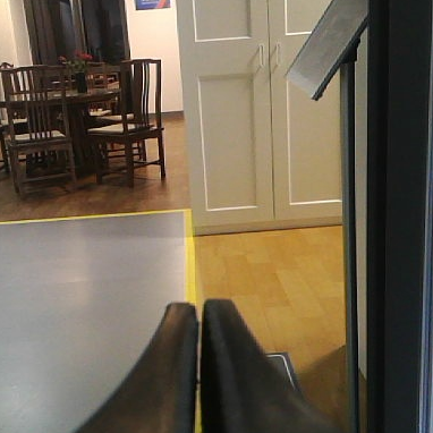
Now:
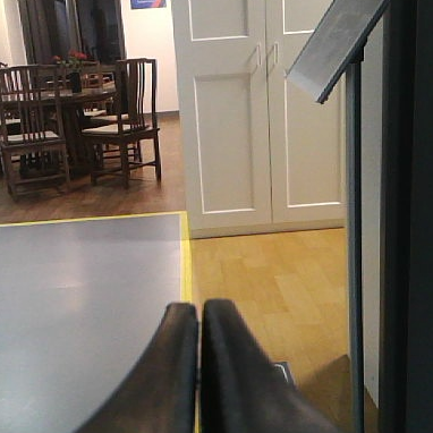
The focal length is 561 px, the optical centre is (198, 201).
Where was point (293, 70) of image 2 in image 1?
[291, 70]
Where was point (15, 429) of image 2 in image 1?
[26, 414]
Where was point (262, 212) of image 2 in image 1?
[264, 209]
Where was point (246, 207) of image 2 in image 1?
[249, 205]
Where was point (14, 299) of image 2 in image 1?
[22, 293]
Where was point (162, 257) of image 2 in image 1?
[167, 253]
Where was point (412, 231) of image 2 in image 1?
[387, 208]
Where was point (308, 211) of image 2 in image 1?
[310, 208]
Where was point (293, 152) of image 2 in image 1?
[294, 150]
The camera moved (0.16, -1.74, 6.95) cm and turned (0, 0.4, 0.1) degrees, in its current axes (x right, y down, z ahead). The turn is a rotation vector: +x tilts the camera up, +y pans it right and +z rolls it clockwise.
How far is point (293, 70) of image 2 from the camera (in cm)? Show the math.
Same point in image 1: (291, 70)
Lens distortion: small
Without the rotation = (291, 70) rotated by (0, -0.4, -0.1) degrees = (287, 70)
Shift in x = 287 - 293 = -6 px, too small to triangulate
Depth by eye ≈ 101.6 cm
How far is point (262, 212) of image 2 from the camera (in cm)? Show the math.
Same point in image 1: (264, 209)
Lens distortion: small
Without the rotation = (264, 209) rotated by (0, -0.4, -0.1) degrees = (260, 209)
Shift in y = 209 - 212 = -3 px, too small to triangulate
Depth by eye ≈ 340.2 cm
